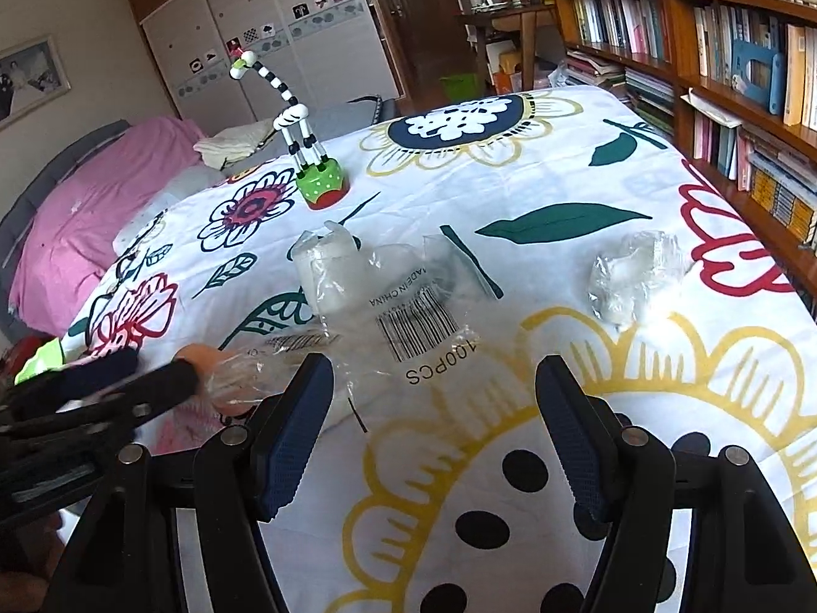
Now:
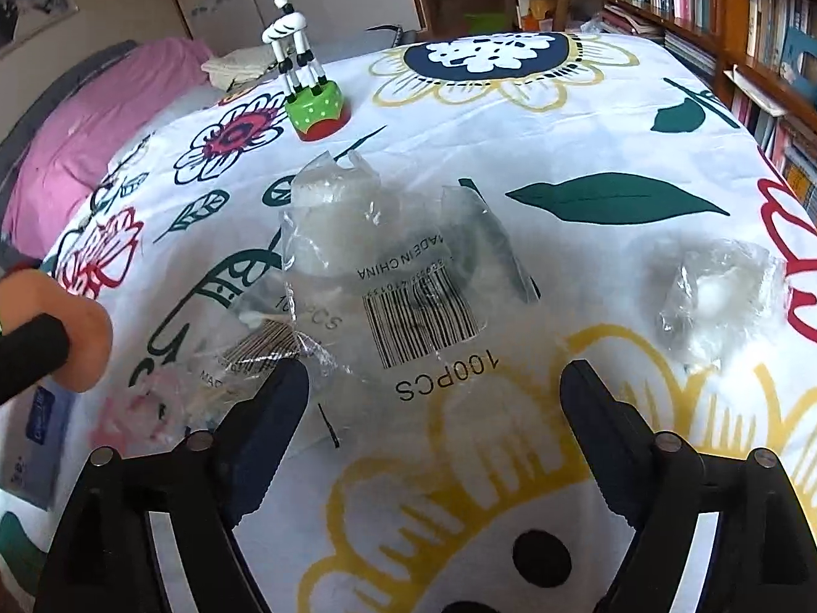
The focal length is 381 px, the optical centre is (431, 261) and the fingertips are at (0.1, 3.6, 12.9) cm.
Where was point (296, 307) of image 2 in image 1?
[326, 329]
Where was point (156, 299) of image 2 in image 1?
[204, 340]
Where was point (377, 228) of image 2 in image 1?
[380, 270]
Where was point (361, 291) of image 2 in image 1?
[373, 314]
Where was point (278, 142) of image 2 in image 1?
[291, 212]
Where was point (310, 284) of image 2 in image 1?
[335, 312]
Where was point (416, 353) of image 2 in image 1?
[418, 350]
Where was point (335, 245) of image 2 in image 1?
[351, 284]
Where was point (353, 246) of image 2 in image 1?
[364, 283]
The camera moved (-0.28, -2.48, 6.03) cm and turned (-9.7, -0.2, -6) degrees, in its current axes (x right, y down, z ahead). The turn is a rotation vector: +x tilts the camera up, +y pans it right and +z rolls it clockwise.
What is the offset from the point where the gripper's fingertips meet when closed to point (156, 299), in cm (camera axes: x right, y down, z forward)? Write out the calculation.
Match in image 1: (204, 340)
Lens distortion: too large to triangulate
Depth ≈ 19.4 cm
Right of the camera ≈ -17.4 cm
Down from the camera ≈ 2.4 cm
Offset = (right, down, depth) - fingertips = (-17.4, 2.4, 19.4) - (0.1, 3.6, 12.9) = (-17.5, -1.2, 6.5) cm
Is that point where the fingertips would close? no
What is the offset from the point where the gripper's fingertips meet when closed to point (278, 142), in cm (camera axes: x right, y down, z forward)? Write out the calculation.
Match in image 1: (291, 212)
Lens distortion: too large to triangulate
Depth ≈ 28.3 cm
Right of the camera ≈ -12.5 cm
Down from the camera ≈ -9.7 cm
Offset = (right, down, depth) - fingertips = (-12.5, -9.7, 28.3) - (0.1, 3.6, 12.9) = (-12.6, -13.3, 15.4) cm
Is that point where the fingertips would close? no
